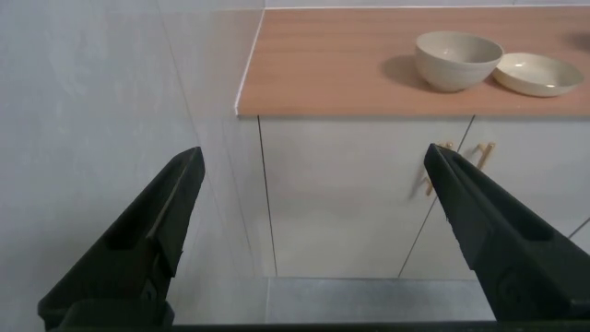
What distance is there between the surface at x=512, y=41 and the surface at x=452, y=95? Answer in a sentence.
From the surface at x=512, y=41 to the surface at x=452, y=95 it is 37.1 cm.
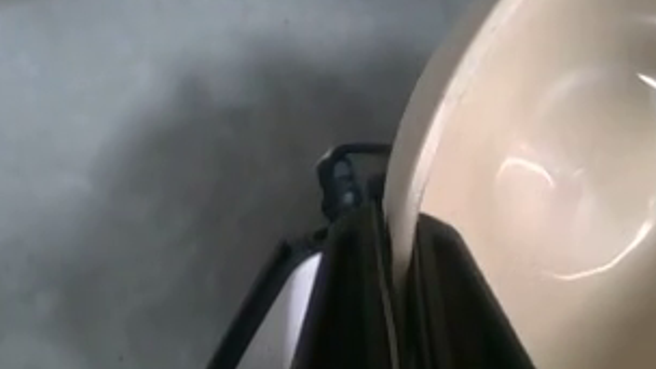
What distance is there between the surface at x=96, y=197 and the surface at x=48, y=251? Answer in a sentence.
From the surface at x=96, y=197 to the surface at x=48, y=251 it is 6.8 cm.
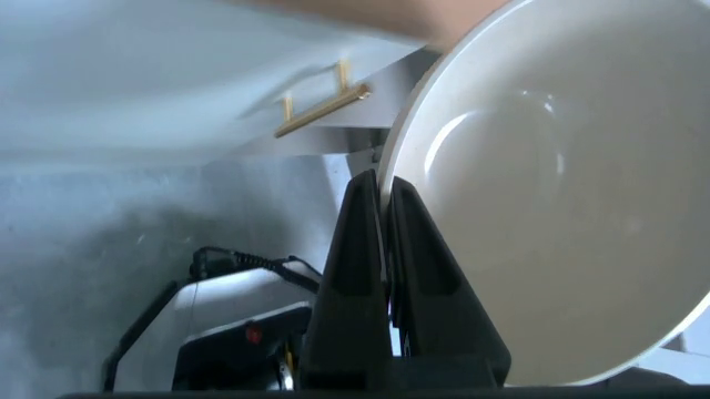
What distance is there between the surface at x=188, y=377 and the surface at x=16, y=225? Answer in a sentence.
From the surface at x=188, y=377 to the surface at x=16, y=225 it is 41.8 cm.
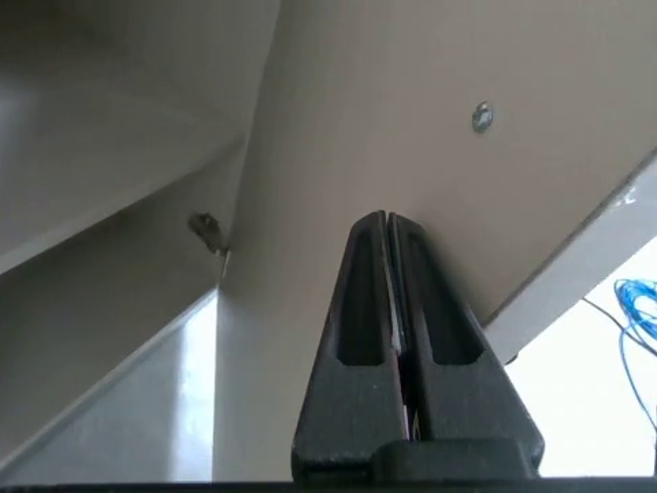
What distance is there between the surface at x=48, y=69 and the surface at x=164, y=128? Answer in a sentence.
From the surface at x=48, y=69 to the surface at x=164, y=128 it is 13.6 cm.
